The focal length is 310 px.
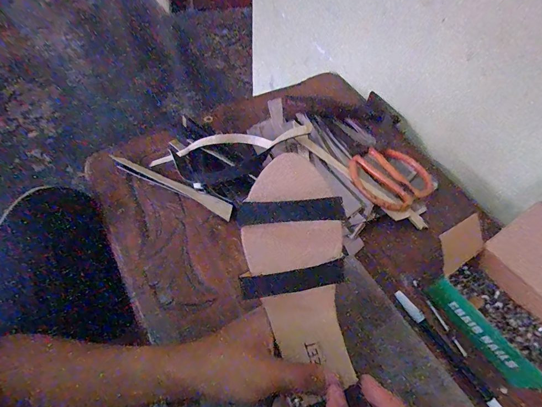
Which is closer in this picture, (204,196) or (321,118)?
(204,196)

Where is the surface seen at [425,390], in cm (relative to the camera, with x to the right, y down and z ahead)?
(14.5, 17.5, 29.7)

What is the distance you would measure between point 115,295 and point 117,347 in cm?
5.5

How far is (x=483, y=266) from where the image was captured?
36.9 cm

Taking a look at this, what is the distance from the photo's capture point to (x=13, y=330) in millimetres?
296

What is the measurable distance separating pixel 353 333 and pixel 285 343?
9.1 centimetres

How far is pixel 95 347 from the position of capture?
0.33 metres

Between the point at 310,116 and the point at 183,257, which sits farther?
the point at 310,116

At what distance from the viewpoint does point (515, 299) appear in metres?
0.35

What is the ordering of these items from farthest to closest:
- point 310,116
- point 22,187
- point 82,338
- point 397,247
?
point 310,116
point 397,247
point 82,338
point 22,187

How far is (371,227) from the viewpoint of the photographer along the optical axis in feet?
1.26

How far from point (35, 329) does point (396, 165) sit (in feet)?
1.52

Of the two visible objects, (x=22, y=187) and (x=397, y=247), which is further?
(x=397, y=247)

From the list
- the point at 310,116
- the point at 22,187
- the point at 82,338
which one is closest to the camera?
the point at 22,187

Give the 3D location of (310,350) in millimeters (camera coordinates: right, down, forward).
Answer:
(32, 118, 251)

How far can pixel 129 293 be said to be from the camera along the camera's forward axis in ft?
1.15

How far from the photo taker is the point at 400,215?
38.6 cm

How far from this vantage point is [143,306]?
357mm

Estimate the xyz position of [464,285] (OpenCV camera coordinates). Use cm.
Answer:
(22.0, 9.3, 35.9)

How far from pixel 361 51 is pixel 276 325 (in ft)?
1.61

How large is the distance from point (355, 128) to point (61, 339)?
0.47 metres

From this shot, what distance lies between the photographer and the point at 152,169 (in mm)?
418

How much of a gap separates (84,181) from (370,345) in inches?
13.43
